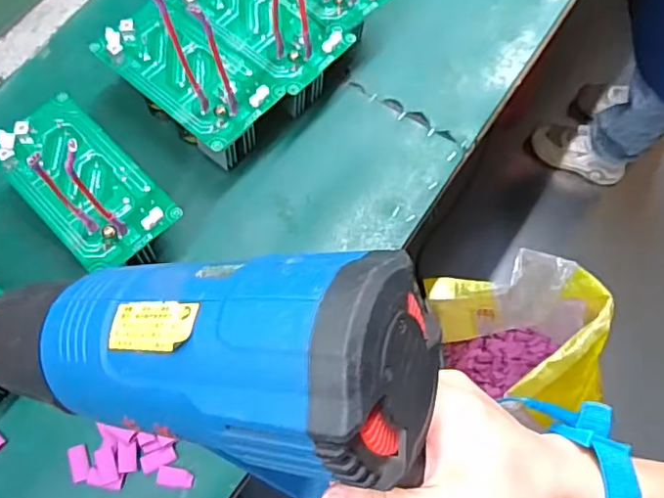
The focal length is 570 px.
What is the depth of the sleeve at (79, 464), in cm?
40.7
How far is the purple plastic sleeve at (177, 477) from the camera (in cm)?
40.0
